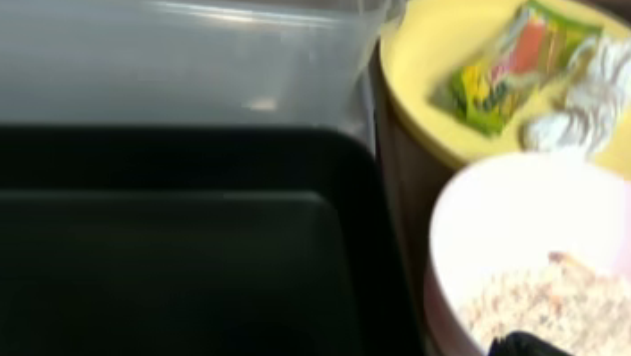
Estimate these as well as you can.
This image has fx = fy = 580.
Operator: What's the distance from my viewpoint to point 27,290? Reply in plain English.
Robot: From the look of it, point 27,290 is 0.242 metres from the camera.
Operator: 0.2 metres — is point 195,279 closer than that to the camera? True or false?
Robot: false
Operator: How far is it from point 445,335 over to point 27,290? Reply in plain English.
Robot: The vector from point 445,335 to point 27,290 has a length of 0.179 metres.
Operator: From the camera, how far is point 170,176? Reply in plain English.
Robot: The camera sees point 170,176 at a depth of 0.283 metres.
